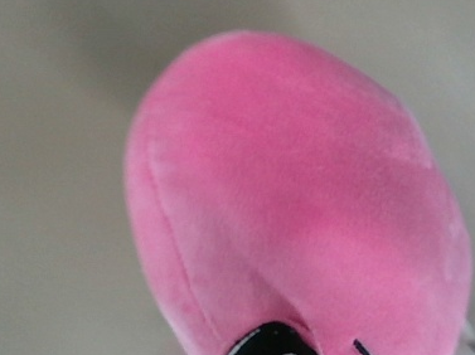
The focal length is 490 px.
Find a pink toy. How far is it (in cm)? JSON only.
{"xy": [291, 200], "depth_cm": 18.0}
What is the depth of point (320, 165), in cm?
18.8
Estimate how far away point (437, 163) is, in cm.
46.5
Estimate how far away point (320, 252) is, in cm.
17.3
